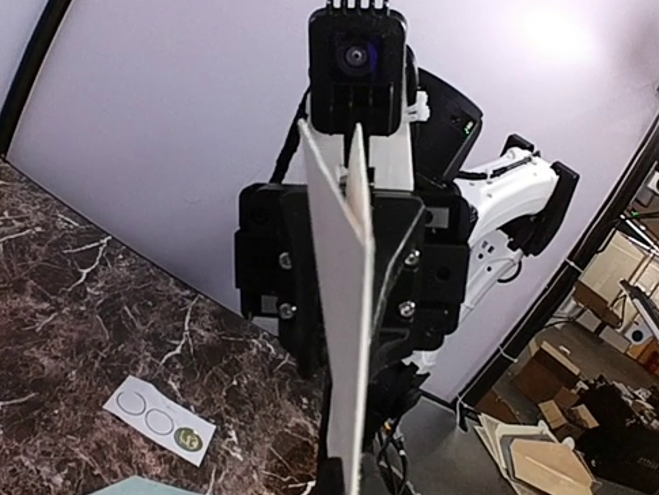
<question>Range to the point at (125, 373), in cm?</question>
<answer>48.1cm</answer>
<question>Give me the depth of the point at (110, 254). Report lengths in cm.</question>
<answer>65.6cm</answer>
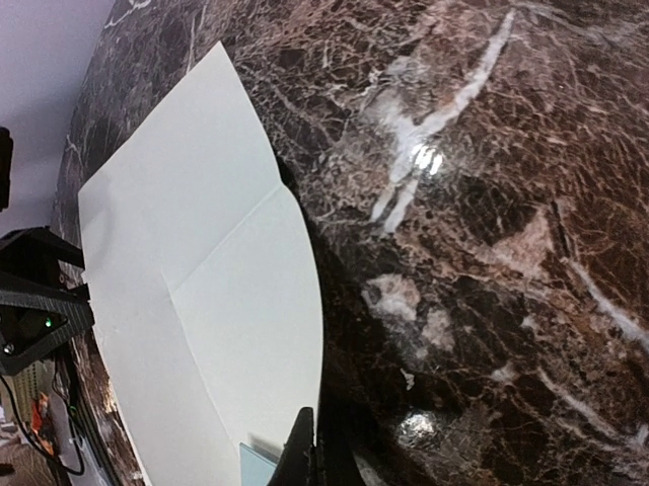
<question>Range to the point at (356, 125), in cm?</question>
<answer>9.7cm</answer>
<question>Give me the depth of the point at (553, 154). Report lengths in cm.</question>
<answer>6.3cm</answer>
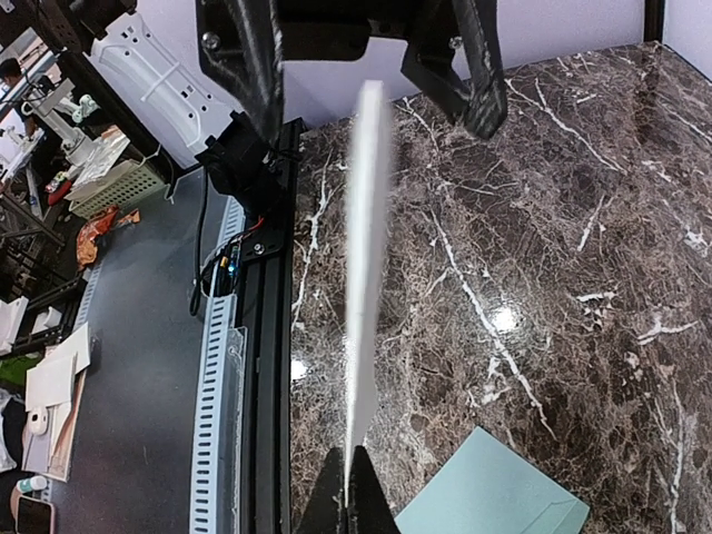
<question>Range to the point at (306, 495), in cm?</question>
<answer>30.9cm</answer>
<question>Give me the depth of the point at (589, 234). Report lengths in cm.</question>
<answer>34.0cm</answer>
